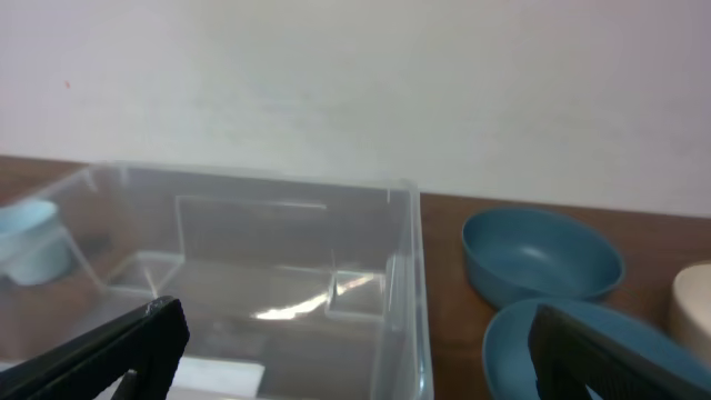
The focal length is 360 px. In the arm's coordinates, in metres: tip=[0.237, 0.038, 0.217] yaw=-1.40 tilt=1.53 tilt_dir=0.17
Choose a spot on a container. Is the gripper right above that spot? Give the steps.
Container: pixel (284, 255)
Where the gripper would land: below the image
Error right in the image ≈ -0.093 m
Error up in the image ≈ 0.292 m
Image right, in the arm's axes = (cos(yaw), sin(yaw)) = (cos(-1.40), sin(-1.40)) = (0.170, -0.985)
Image up, in the arm's axes = (-sin(yaw), cos(yaw)) = (0.985, 0.170)
Move = error right × image right + error up × image up = -0.093 × (0.170, -0.985) + 0.292 × (0.985, 0.170) = (0.272, 0.141) m
Target = tip + move = (0.237, 0.038) + (0.272, 0.141) = (0.509, 0.179) m
Length of the move = √(0.272² + 0.141²) = 0.306 m
Lined up (within 0.02 m)? 0.306 ≥ 0.02, so no
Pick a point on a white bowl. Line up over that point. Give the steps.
White bowl: pixel (690, 282)
Where the gripper would land: below the image
Error right in the image ≈ 0.340 m
Error up in the image ≈ 0.223 m
Image right, in the arm's axes = (cos(yaw), sin(yaw)) = (cos(-1.40), sin(-1.40)) = (0.170, -0.985)
Image up, in the arm's axes = (-sin(yaw), cos(yaw)) = (0.985, 0.170)
Move = error right × image right + error up × image up = 0.340 × (0.170, -0.985) + 0.223 × (0.985, 0.170) = (0.277, -0.297) m
Target = tip + move = (0.237, 0.038) + (0.277, -0.297) = (0.514, -0.259) m
Length of the move = √(0.277² + (-0.297)²) = 0.406 m
Lined up already (within 0.02 m)? 0.406 ≥ 0.02, so no
